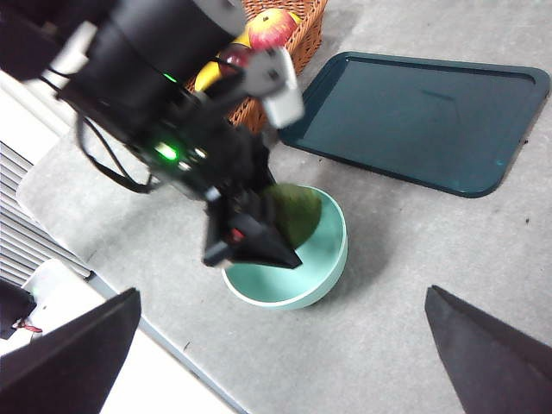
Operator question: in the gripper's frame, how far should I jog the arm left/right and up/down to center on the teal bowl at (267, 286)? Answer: Left by 0.6 inches and down by 5.2 inches
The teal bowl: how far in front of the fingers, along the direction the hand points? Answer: 8.3 inches
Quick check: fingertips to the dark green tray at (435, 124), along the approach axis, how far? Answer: 12.1 inches
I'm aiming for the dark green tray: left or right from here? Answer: Right
